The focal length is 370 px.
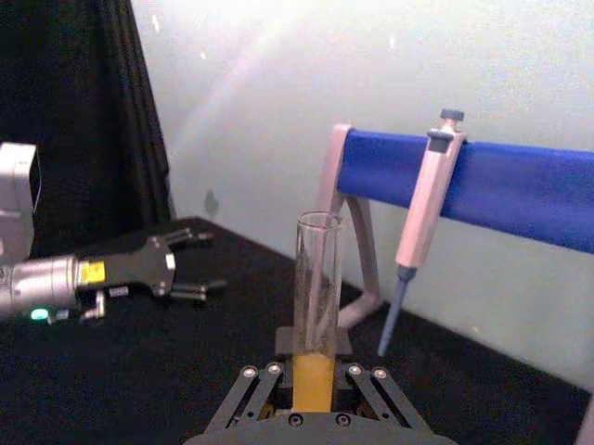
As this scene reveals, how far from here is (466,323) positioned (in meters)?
0.473

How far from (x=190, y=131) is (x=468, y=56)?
63.4cm

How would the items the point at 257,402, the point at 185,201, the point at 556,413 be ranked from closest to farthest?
the point at 257,402
the point at 556,413
the point at 185,201

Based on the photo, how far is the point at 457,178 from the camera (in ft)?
1.020

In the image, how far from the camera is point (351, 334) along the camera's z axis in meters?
0.489

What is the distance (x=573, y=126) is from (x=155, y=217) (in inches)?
37.16

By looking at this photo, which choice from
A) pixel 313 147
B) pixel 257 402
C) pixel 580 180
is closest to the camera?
pixel 257 402

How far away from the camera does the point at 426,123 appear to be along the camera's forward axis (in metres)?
0.444

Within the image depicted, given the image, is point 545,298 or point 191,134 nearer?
point 545,298

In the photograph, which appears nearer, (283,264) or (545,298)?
(545,298)

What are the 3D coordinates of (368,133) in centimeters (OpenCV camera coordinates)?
(7.7, -9.4, 38.3)

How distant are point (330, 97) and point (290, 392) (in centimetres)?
48.0

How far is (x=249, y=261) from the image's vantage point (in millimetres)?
690

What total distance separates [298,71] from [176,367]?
0.456 meters

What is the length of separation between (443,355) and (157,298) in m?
0.340

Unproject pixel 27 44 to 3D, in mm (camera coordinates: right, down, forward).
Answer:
(-577, -386, 782)

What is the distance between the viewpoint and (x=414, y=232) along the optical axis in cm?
31.0

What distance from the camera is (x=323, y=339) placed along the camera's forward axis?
13.0 cm

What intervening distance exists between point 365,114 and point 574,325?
34.8cm

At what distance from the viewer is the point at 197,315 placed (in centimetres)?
53.6

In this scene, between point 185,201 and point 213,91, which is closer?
point 213,91

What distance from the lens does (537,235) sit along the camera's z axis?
0.270 m

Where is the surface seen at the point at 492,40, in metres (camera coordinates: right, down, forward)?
(0.200, -0.186, 0.367)
